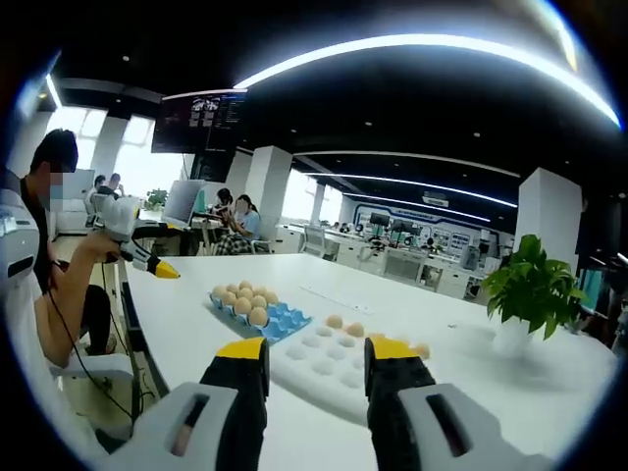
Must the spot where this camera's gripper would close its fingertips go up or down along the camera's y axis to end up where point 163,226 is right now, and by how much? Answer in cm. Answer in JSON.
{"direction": "up", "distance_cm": 9.3}

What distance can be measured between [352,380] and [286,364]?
112 millimetres

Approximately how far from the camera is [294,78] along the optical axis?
2.067 meters

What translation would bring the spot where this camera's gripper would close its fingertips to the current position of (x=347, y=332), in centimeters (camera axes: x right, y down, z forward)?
(5.6, 14.1, 29.6)

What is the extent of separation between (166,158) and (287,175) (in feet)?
9.969

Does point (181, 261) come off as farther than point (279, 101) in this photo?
No

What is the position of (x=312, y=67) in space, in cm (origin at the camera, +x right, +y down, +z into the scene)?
(-5.7, -211.9, 182.1)

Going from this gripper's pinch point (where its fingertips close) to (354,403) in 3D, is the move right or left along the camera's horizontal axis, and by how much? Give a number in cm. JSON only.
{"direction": "right", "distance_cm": 4.4}

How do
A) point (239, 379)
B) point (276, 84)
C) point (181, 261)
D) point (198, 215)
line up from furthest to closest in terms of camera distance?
point (276, 84) > point (198, 215) > point (181, 261) > point (239, 379)

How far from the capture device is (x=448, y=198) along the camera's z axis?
15.475 ft

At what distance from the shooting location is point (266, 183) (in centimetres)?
448.6

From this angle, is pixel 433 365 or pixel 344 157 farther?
pixel 344 157

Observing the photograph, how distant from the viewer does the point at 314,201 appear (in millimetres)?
5976

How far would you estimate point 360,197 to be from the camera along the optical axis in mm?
6004

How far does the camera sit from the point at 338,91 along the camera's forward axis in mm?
2263

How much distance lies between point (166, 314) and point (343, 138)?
161.20 inches

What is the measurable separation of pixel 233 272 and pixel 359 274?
0.705 meters

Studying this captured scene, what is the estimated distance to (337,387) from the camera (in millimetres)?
258

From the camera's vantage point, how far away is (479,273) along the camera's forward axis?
239.7 centimetres

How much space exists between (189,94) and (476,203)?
6164mm

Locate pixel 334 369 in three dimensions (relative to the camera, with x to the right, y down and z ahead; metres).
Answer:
(0.028, 0.211, 0.298)

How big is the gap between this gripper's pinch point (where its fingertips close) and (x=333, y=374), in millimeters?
224

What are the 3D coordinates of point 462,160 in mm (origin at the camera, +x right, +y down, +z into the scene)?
(2756, -1567, 2979)

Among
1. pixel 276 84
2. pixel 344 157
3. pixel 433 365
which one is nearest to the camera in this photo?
pixel 433 365

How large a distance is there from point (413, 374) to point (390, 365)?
1.3 centimetres

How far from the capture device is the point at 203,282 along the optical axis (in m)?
0.603
